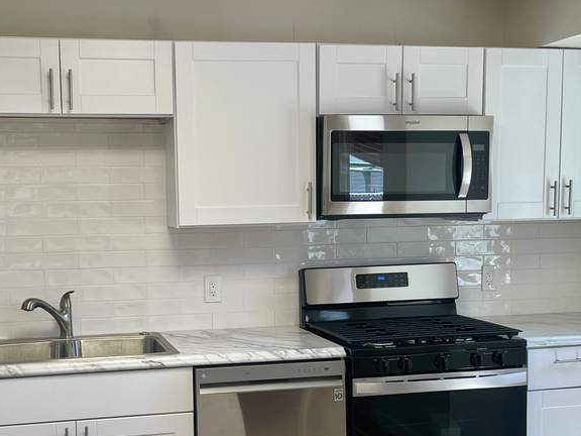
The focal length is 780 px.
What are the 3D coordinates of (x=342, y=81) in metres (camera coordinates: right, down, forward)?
(0.22, -0.58, 3.44)

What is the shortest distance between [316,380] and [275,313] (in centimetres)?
66

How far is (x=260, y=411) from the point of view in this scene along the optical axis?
300cm

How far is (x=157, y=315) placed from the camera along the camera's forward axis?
11.5 feet

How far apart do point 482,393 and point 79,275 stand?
1796 mm

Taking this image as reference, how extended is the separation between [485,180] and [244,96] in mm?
1121

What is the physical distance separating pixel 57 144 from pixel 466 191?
1.79 metres

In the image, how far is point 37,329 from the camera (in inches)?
131

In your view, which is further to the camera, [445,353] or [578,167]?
[578,167]

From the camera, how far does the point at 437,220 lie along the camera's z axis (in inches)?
154

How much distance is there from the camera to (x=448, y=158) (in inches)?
137

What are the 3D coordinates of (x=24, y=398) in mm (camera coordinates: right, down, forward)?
(-977, 662, 2759)

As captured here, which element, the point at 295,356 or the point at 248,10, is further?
the point at 248,10

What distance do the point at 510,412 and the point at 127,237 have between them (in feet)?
5.92

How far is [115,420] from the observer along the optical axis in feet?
9.39

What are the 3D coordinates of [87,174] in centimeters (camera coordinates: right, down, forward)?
(-90, -20, 341)

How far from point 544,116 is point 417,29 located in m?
0.74

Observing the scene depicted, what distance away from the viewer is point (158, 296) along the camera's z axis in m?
3.51

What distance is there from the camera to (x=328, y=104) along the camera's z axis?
342 cm

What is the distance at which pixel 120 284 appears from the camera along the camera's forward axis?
3.45 m
